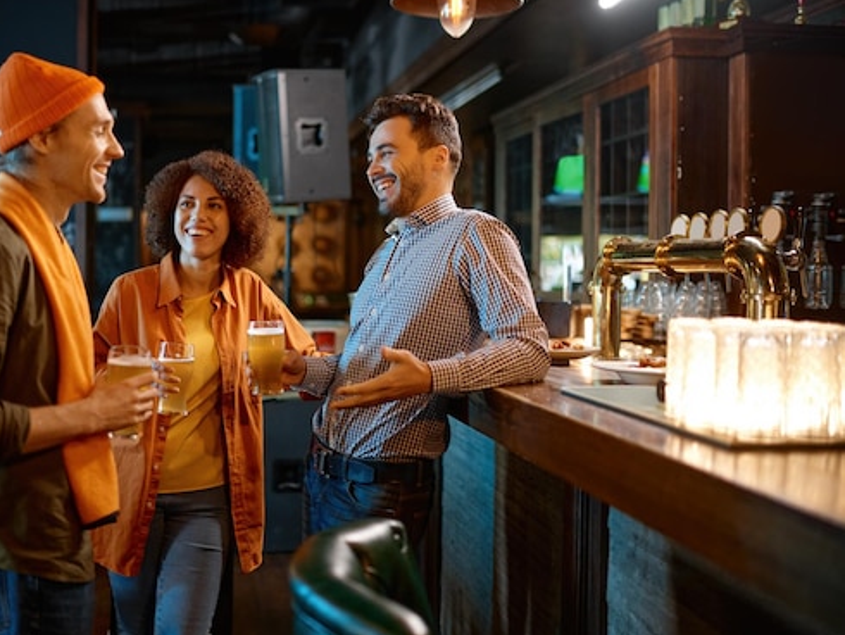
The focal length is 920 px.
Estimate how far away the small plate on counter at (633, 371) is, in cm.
203.3
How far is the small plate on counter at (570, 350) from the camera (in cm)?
253.9
